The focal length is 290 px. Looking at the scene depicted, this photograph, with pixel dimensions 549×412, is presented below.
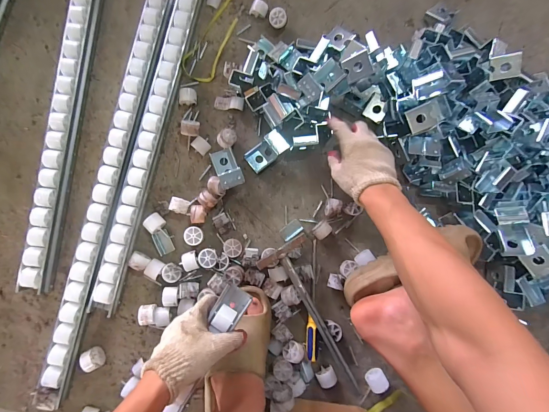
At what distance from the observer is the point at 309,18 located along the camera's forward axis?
628 millimetres

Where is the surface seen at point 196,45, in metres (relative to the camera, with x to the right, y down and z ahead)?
(-0.161, -0.333, 0.592)

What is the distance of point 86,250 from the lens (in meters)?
0.51

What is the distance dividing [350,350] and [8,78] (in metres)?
0.86

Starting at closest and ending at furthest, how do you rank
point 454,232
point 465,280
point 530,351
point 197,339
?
point 530,351
point 465,280
point 197,339
point 454,232

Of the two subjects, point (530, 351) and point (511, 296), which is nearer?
point (530, 351)

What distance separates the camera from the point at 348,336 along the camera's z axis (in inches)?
22.36

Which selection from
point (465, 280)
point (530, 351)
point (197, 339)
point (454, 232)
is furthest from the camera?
point (454, 232)

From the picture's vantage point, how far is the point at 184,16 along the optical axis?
22.08 inches

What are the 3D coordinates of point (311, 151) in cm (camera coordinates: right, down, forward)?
(7.1, -10.8, 58.0)

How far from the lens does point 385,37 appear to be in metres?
0.63

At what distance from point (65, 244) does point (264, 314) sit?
404 mm

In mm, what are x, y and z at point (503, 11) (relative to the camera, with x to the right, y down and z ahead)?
(505, -430, 657)

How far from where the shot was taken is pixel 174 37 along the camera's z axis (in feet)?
1.83

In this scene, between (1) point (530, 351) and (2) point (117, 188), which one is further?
(2) point (117, 188)

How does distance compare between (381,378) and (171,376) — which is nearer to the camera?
(171,376)

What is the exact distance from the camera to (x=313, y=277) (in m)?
0.56

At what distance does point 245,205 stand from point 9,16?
612 millimetres

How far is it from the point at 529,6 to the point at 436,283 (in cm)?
73.7

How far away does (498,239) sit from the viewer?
55.0 centimetres

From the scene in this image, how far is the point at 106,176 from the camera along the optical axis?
0.52 m

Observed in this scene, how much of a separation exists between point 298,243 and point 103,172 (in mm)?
379

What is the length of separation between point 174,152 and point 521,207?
0.65m
